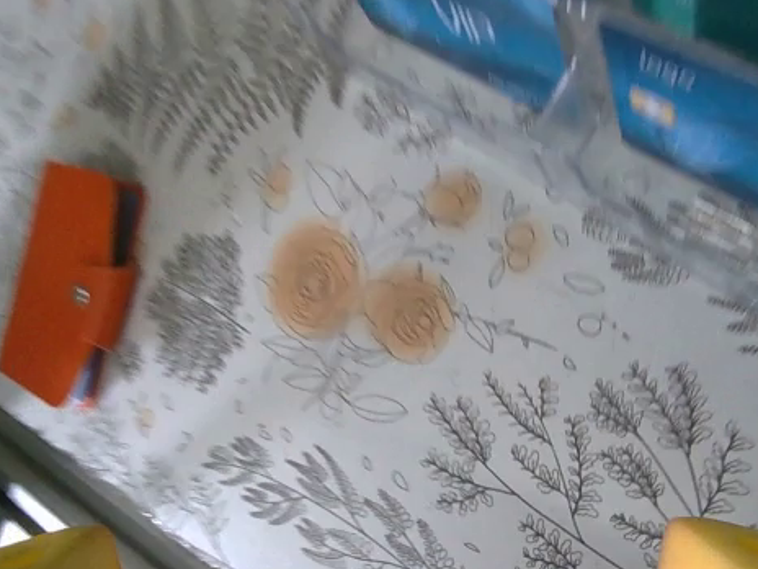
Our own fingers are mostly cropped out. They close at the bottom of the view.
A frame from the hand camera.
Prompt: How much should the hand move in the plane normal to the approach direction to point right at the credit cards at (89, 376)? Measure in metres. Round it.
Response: left: 0.13 m, then down: 0.07 m

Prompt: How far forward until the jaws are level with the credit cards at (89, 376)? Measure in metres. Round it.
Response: 0.17 m

